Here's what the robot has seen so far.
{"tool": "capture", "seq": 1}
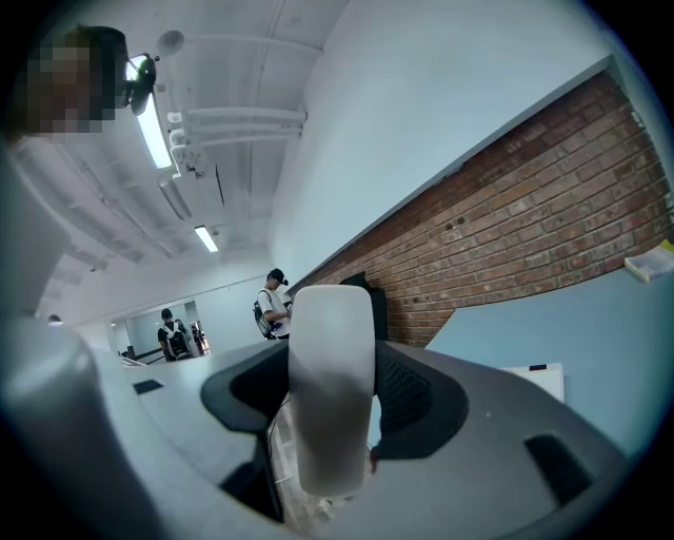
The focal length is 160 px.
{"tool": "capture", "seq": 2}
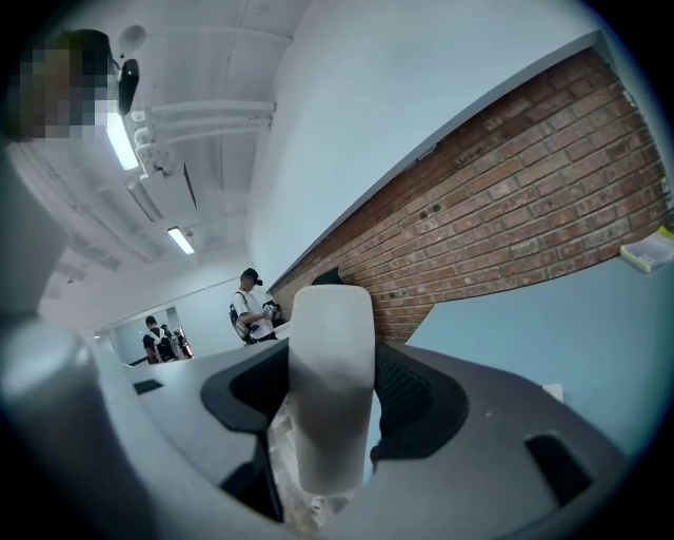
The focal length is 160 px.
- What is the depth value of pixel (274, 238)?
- ~7ft
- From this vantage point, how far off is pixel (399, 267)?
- ~3ft
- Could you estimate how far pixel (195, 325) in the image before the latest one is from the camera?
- ~12ft
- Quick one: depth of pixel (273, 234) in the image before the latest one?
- ~12ft
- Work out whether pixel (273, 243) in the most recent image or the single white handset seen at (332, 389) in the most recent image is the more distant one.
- pixel (273, 243) in the most recent image
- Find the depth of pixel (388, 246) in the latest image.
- ~3ft
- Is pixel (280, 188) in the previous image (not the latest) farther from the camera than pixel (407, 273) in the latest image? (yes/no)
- yes
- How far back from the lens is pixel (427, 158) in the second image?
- ~2ft
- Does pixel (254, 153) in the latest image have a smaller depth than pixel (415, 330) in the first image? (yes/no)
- no
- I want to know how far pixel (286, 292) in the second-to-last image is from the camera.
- ~14ft
